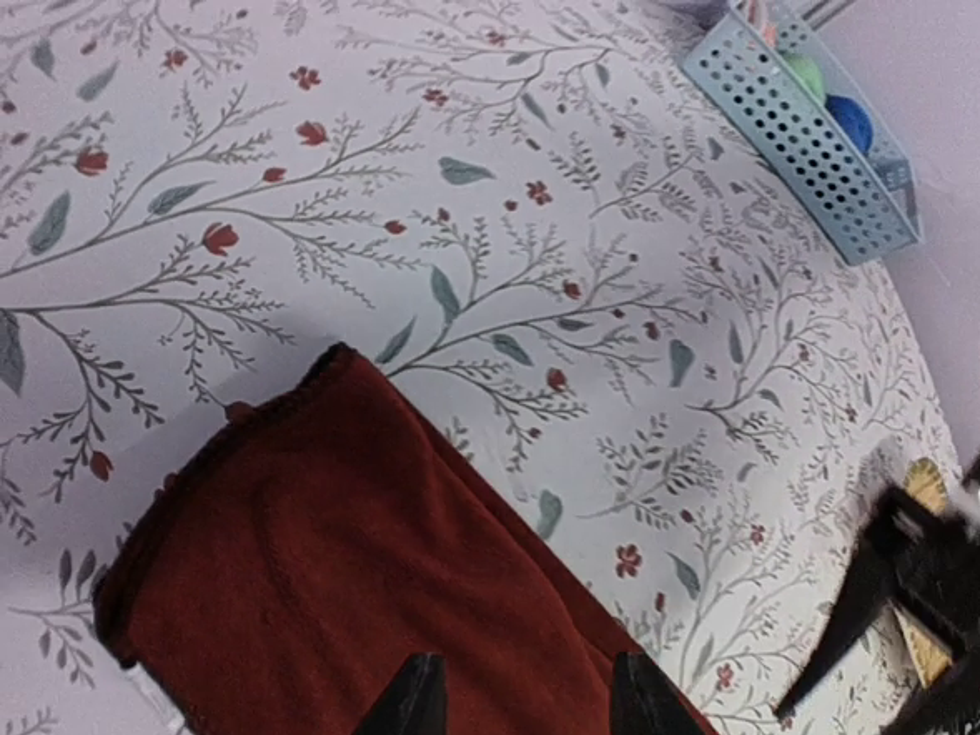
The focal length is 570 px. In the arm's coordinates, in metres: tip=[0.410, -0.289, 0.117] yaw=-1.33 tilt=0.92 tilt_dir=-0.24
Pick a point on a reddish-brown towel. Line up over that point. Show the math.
Reddish-brown towel: pixel (326, 544)
Spot straight below the gripper: (364, 626)
Error right in the picture ~ -0.014 m
Error up in the picture ~ 0.029 m
Picture right, in the arm's axes = (cos(yaw), sin(yaw)) = (cos(-1.33), sin(-1.33)) = (0.238, -0.971)
Picture up, in the arm's axes = (-sin(yaw), cos(yaw)) = (0.971, 0.238)
Move = error right * picture right + error up * picture up = -0.014 * (0.238, -0.971) + 0.029 * (0.971, 0.238) = (0.025, 0.020) m
New position = tip + move = (0.410, -0.289) + (0.025, 0.020) = (0.435, -0.269) m
Length of the move = sqrt(0.025**2 + 0.020**2) = 0.032 m
Lined up before moving (within 0.02 m)? 0.032 >= 0.02, so no
